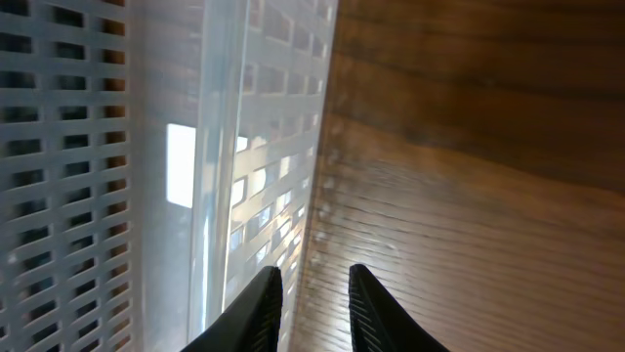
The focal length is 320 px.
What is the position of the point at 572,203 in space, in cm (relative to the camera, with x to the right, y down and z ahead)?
(10.0, 1.1, 11.9)

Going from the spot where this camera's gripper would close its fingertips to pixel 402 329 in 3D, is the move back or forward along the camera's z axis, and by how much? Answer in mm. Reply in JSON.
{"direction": "back", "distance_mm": 35}

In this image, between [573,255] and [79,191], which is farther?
[79,191]

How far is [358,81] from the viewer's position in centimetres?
13.6

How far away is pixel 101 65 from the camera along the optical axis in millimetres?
167

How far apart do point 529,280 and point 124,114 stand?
21.8cm

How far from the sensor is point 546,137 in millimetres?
117

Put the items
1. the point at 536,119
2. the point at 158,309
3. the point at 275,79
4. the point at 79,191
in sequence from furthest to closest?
1. the point at 158,309
2. the point at 79,191
3. the point at 275,79
4. the point at 536,119

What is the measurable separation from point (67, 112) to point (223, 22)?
0.092 m

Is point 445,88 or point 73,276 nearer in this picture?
point 445,88

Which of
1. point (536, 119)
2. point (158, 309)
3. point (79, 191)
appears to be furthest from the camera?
point (158, 309)

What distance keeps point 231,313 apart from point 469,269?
11.2 centimetres

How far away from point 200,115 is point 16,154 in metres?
0.082

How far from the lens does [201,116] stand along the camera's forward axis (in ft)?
0.535

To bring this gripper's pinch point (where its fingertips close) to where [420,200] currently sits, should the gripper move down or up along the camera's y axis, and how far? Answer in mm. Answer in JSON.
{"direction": "up", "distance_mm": 23}

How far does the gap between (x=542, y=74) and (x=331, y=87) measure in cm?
7.9

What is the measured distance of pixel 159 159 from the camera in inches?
7.16

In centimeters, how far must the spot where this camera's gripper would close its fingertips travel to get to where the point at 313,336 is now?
9.6

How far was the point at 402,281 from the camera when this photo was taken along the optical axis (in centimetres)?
14.9

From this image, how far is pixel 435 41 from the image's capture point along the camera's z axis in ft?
0.403

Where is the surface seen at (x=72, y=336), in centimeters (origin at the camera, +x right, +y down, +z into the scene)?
(-13.7, 9.4, 18.2)

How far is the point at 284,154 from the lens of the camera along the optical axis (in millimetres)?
152

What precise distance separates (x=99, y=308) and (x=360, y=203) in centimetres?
17.5

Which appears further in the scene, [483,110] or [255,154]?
[255,154]

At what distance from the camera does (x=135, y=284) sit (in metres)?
0.206

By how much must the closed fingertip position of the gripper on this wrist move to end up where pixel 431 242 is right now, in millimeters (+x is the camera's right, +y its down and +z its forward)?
(54, -5, 46)

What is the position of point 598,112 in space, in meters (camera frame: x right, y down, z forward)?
(0.102, -0.022, 0.110)
